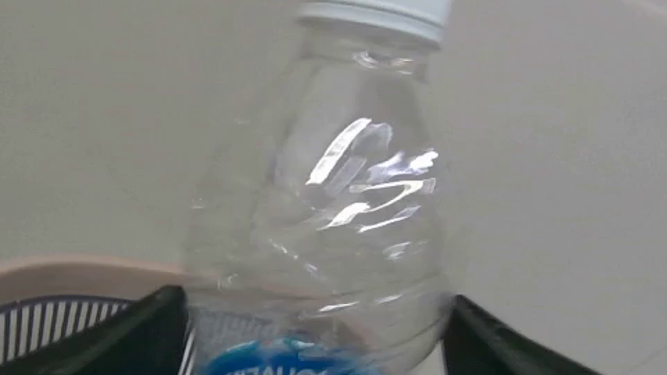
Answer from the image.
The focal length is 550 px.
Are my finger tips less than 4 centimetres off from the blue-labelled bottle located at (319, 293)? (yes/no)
Yes

